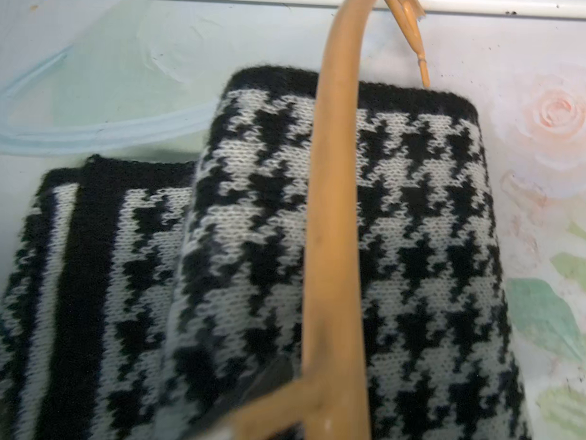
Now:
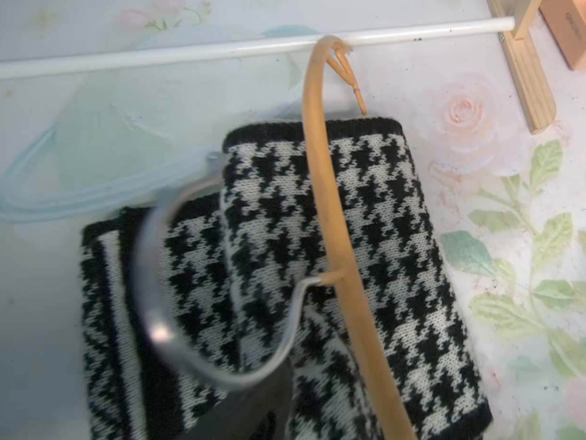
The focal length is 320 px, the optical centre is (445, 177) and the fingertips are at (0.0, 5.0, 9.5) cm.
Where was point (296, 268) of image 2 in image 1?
[284, 298]
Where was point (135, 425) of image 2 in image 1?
out of view
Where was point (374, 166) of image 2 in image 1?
[432, 160]
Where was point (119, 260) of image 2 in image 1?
[68, 225]
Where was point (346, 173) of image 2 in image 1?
[390, 163]
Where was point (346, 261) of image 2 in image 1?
[333, 357]
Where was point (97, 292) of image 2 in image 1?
[31, 262]
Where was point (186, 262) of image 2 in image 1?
[153, 246]
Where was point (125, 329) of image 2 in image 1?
[47, 324]
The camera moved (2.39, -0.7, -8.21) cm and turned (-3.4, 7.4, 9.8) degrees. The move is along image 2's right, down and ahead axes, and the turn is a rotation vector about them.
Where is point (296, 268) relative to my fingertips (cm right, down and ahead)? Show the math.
Same point in image 1: (284, 298)
Lens distortion: small
Without the rotation = (284, 298) rotated by (3.4, -7.4, -9.8) degrees = (257, 315)
Disparity in y = 315 − 268 = 47 px
Pixels from centre = 315 − 177 = 138 px
Depth = (focal length × move down − pixels from centre × move ahead) / disparity = (320 × (-0.7) − 138 × (-8.21)) / 47 = (-224 − (-1132.98)) / 47 = 908.98 / 47 = 19.3 cm
Right of the camera ≈ -8.9 cm
Down from the camera ≈ 5.1 cm
From the fingertips = (right, down, depth) − fingertips = (-8.9, 5.1, 19.3) − (0.0, 5.0, 9.5) = (-8.9, 0.1, 9.8) cm
If I closed now, would that point be between the fingertips? no
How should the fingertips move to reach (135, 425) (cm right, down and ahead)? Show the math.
Same point in image 1: out of view, so can't triangulate
Depth ≈ 18.9 cm
Right of the camera ≈ -18.4 cm
Down from the camera ≈ 13.7 cm
From the fingertips = (right, down, depth) − fingertips = (-18.4, 13.7, 18.9) − (0.0, 5.0, 9.5) = (-18.4, 8.7, 9.4) cm
If I closed now, would that point be between the fingertips? no
